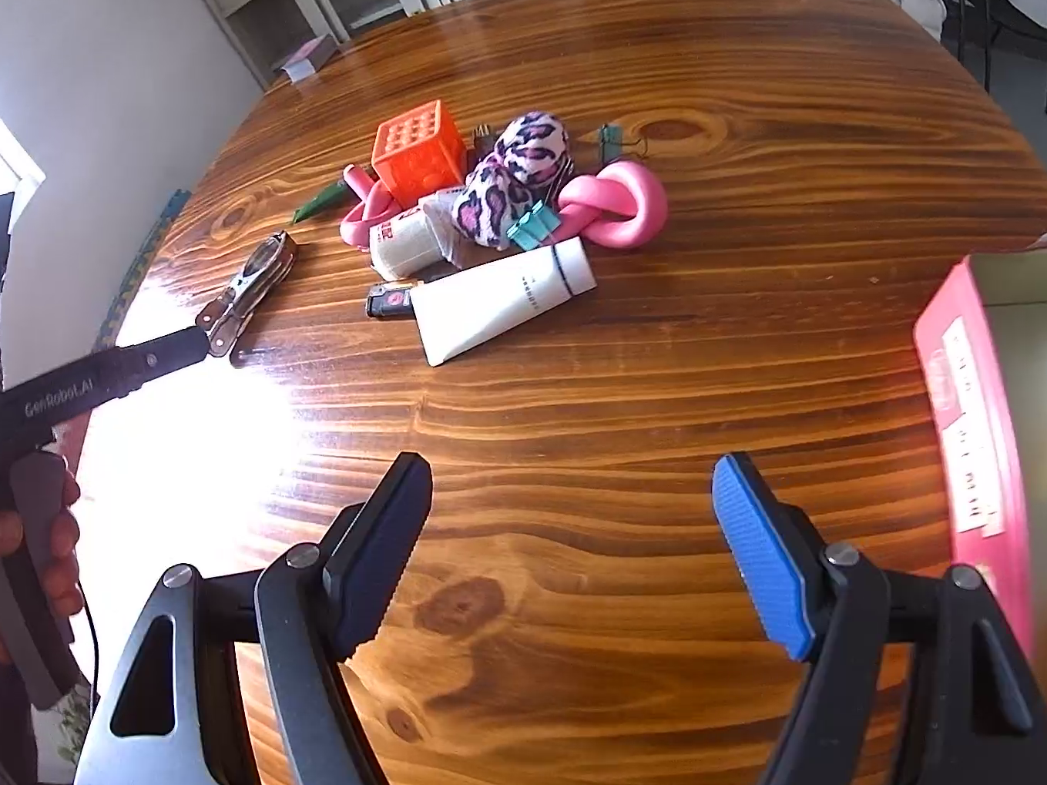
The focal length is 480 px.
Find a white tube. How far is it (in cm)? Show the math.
Pixel: (471, 306)
Opposite edges: (491, 263), (513, 326)
Size in the image = sqrt((513 - 491)^2 + (326 - 263)^2) = 67 px
Actual size ≈ 3.5 cm
Depth = focal length * actual size / size in the image = 480 * 3.5 / 67 = 25.1 cm
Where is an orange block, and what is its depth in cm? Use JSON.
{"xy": [420, 150], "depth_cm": 28.4}
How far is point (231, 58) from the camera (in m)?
1.237
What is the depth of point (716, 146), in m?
0.290
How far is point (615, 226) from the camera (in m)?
0.247
